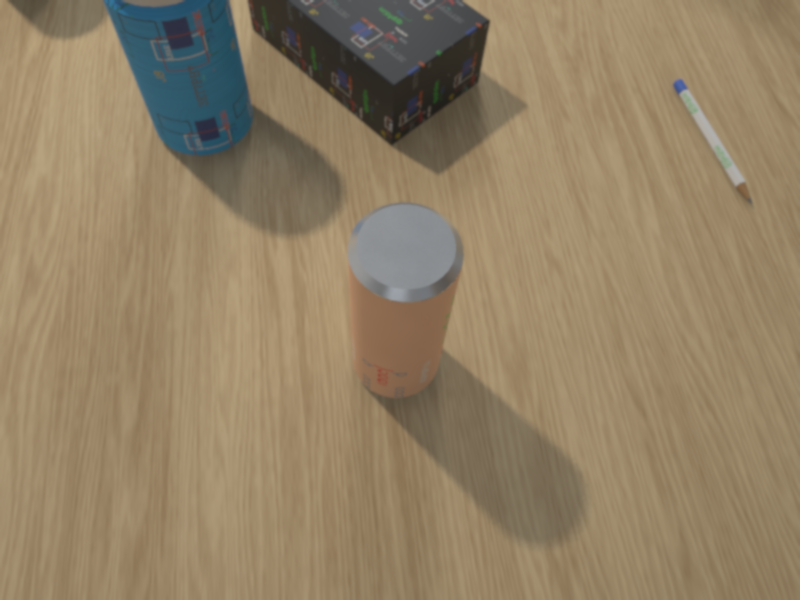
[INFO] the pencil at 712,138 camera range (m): 0.511
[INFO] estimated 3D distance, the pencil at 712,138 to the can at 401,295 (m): 0.339
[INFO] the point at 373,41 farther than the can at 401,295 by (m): 0.171
